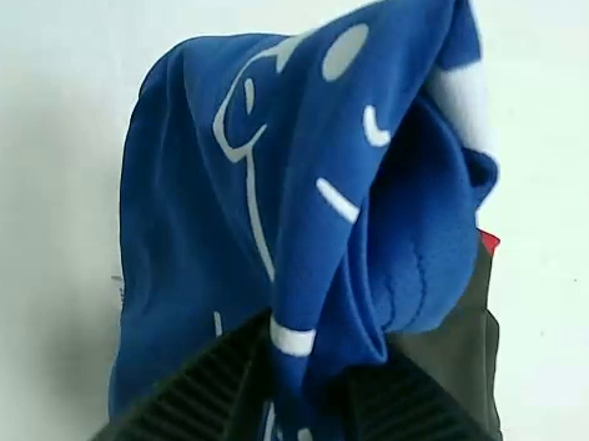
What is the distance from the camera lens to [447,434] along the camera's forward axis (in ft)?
0.294

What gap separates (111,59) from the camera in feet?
1.143

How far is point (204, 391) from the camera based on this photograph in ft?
0.334

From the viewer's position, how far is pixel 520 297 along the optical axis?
1.152 ft

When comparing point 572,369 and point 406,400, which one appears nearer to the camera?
point 406,400

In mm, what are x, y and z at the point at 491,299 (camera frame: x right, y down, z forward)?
(124, 50, 348)

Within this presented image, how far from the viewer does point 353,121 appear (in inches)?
3.53

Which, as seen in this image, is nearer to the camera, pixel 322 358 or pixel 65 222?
pixel 322 358

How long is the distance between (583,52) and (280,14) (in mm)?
223

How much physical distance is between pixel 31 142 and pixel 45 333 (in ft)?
0.350

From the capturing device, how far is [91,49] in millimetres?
348

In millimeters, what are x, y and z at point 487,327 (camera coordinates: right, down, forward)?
(94, 52, 267)

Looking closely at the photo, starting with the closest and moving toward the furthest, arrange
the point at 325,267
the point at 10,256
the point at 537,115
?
the point at 325,267 < the point at 10,256 < the point at 537,115

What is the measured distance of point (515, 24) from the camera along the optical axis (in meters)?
0.403

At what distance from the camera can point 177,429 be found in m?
0.093

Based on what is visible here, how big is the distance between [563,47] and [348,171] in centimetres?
38.3

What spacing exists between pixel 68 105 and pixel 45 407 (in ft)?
0.549

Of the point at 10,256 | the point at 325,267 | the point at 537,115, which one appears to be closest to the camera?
the point at 325,267

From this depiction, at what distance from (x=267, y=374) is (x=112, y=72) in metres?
0.277

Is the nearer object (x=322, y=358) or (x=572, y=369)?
(x=322, y=358)

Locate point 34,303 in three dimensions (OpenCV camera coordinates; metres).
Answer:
(-0.136, 0.044, 0.306)

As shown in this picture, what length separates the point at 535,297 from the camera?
353 mm

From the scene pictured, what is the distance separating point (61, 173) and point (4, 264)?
0.057 metres
